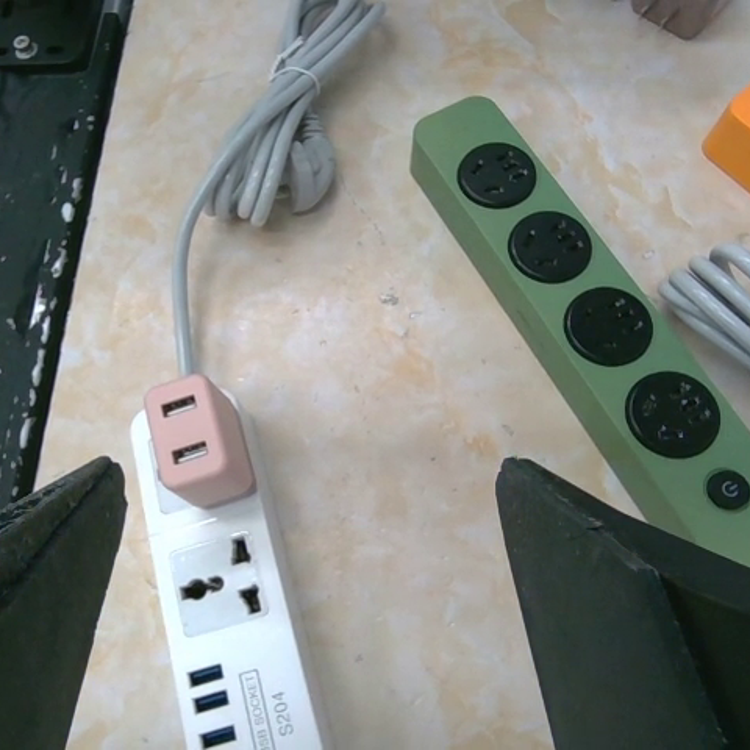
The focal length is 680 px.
> Which would survive longer if the image were gradually cropped from the left: the green power strip seen at (711, 492) or the white power strip seen at (247, 694)?
The green power strip
> If the white power strip seen at (247, 694) were stacked directly on top of the green power strip seen at (711, 492), which way would the white power strip seen at (247, 694) have to shift sideways in the image: right or left?
Right
